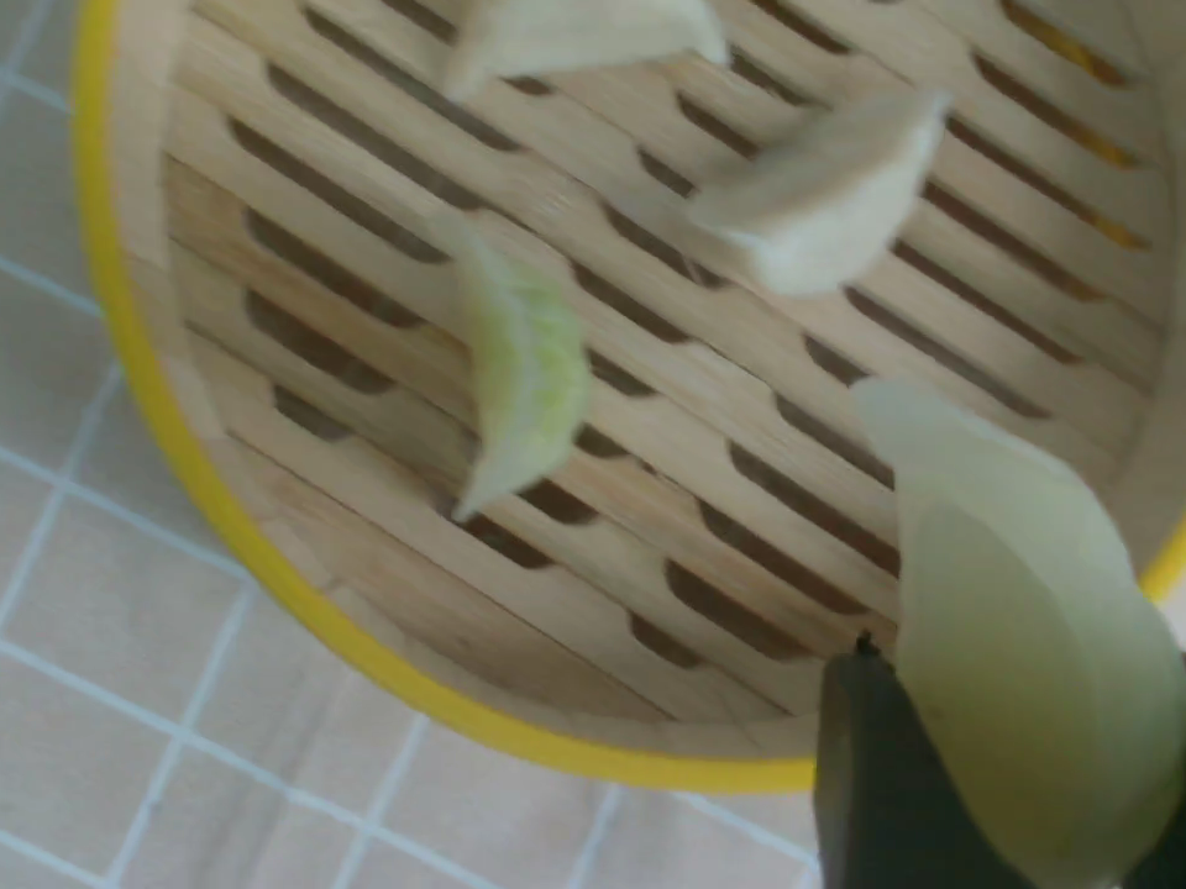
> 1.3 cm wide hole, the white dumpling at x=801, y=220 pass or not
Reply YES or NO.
NO
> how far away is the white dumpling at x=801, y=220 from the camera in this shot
Depth: 21.2 cm.
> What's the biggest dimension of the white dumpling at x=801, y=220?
It measures roughly 4.9 cm.
